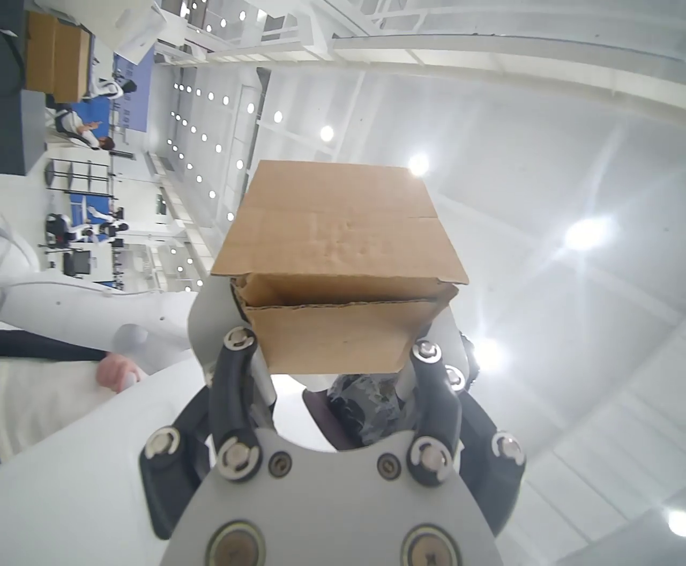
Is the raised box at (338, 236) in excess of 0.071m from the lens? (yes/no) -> yes
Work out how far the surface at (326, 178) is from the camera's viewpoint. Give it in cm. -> 11.8cm
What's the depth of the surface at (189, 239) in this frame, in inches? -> 279.2in
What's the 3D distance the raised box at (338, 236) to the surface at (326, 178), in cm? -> 4.2cm
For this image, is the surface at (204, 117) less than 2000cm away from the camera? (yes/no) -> yes
